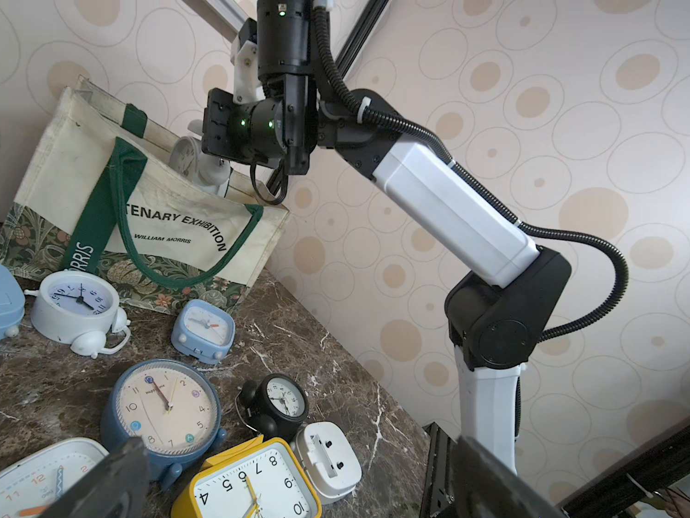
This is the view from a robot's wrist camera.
The canvas bag seen at (182, 244) lies, in relation to the white round twin-bell alarm clock seen at (78, 312), on the right side of it in the image.
Horizontal move in the image needed to bring the white round twin-bell alarm clock seen at (78, 312) to the small black clock seen at (274, 402): right.
Toward the small black clock seen at (274, 402), the canvas bag seen at (182, 244) must move in the image in this vertical direction: down.
Toward the small black clock seen at (274, 402), the white round twin-bell alarm clock seen at (78, 312) must move in the image in this vertical direction: down.
